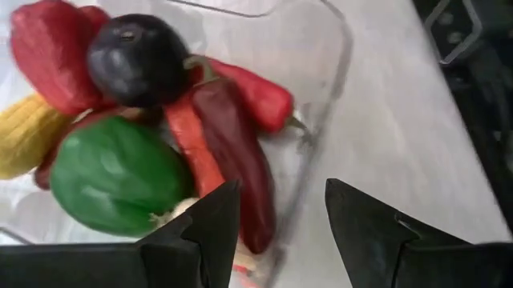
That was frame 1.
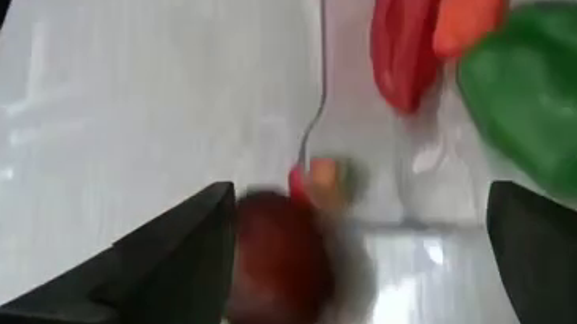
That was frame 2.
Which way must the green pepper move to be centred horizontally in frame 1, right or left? right
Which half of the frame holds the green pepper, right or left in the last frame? right
